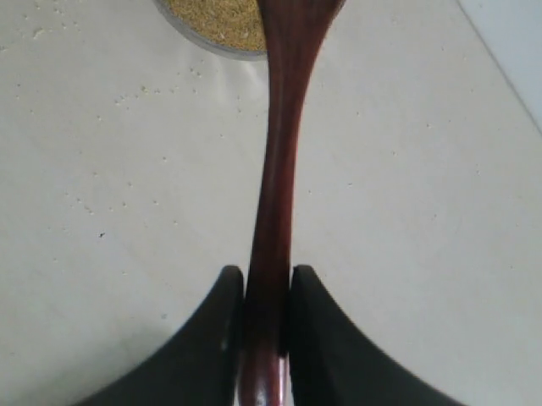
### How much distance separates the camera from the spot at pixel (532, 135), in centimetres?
38.0 cm

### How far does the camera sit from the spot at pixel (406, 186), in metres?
0.356 m

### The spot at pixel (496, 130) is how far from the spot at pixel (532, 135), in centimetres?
3.7 cm

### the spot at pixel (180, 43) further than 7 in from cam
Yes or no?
yes

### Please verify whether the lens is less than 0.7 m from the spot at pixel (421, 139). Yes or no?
yes

